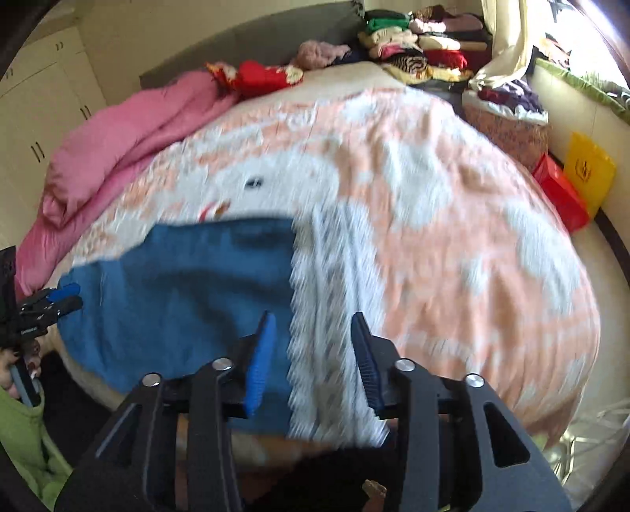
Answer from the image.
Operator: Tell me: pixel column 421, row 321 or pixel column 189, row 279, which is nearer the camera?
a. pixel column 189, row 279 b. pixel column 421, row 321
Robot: b.
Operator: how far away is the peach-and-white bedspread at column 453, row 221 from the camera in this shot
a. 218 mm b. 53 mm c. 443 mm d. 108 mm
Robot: a.
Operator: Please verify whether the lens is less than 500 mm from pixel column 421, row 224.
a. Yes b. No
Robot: a.
